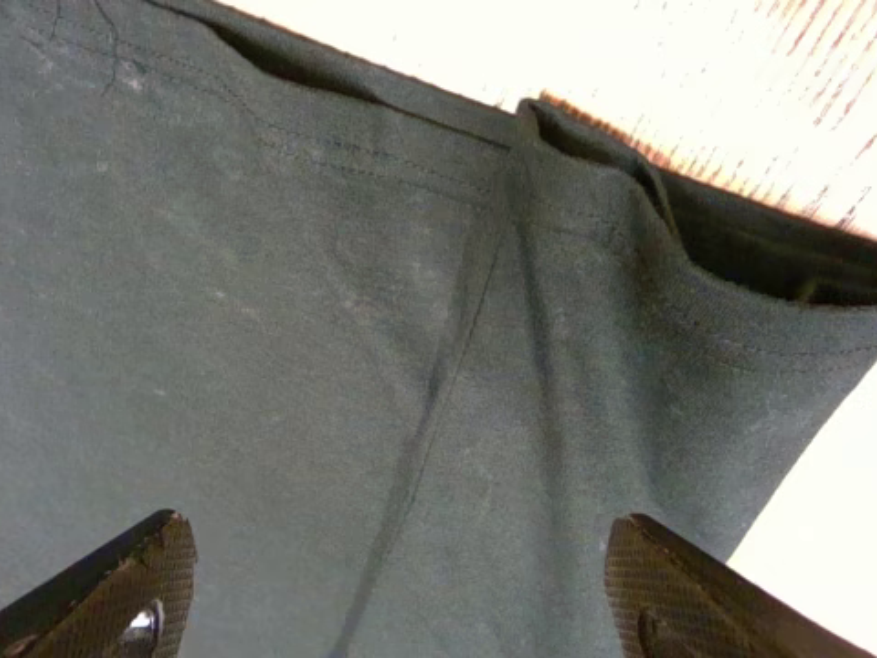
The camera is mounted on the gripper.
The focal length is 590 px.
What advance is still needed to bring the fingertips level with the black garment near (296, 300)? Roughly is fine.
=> About 4 inches.
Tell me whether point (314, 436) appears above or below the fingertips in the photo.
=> Above.
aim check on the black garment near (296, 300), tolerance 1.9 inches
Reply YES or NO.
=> YES
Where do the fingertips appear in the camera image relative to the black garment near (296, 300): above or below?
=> Below.
